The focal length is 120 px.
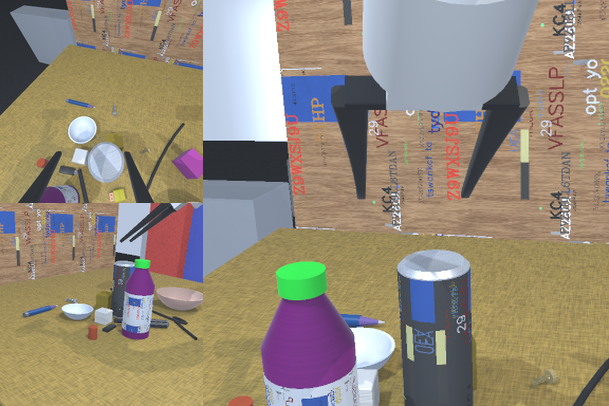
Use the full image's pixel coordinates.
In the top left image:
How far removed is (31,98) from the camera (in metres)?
0.41

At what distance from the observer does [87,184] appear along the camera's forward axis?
0.865 ft

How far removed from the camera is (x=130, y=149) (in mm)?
298

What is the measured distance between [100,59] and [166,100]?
1.010ft

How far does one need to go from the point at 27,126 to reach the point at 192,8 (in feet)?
2.08

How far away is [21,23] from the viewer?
1145 mm

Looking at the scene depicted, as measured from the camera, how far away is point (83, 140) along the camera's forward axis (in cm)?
31.0

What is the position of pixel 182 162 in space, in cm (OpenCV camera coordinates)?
(16.9, 12.8, 24.4)

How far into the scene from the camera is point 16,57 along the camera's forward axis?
64.26 inches

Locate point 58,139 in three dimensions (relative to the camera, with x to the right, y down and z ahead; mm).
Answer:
(-118, 104, 325)

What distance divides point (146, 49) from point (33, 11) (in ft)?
3.76

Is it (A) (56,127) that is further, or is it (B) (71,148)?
(A) (56,127)

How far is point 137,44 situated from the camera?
0.53 m

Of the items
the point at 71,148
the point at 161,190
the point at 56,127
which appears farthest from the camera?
the point at 56,127

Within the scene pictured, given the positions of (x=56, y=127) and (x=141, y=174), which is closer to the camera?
(x=141, y=174)

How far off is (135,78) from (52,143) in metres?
0.34

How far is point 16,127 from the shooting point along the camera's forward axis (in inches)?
13.92

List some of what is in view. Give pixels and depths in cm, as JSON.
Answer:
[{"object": "block", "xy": [115, 139], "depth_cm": 27.0}, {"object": "bolt", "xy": [146, 150], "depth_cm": 28.6}, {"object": "plug", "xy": [117, 195], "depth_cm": 24.1}, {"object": "cube", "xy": [80, 156], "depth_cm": 26.9}, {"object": "bowl", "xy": [82, 129], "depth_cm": 33.2}, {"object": "can", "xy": [106, 162], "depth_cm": 16.6}]
